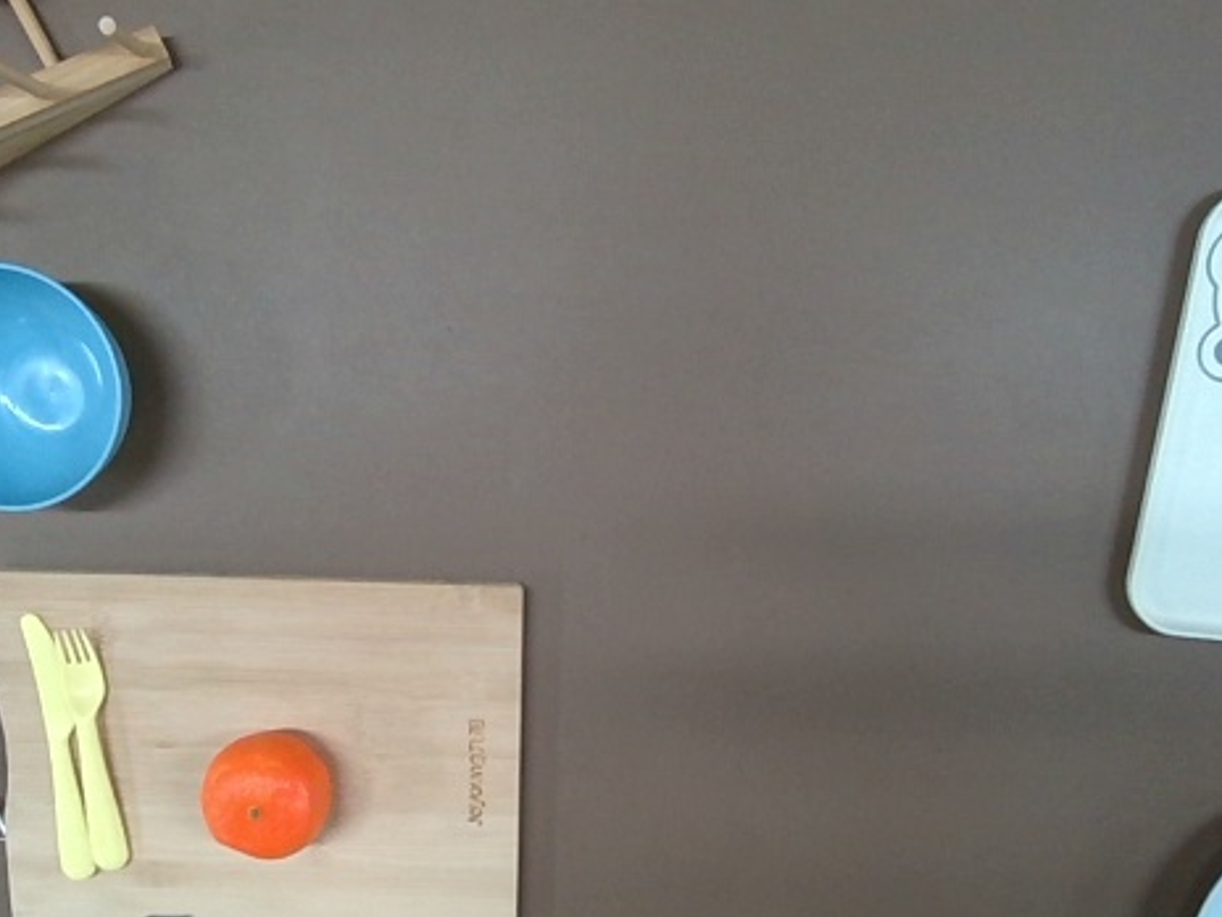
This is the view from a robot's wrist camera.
Would shoving the cutting board seen at (393, 675) rightward bring it closer to the middle of the picture?
A: no
B: yes

B

For the slowest grab of the cutting board seen at (393, 675), should the gripper parked at the right or left edge of the picture be used?
A: left
B: right

B

If the camera turned toward the orange seen at (267, 797) and badly overshot, from which edge of the view would the orange seen at (267, 797) leave, left or right?
A: left
B: right

B

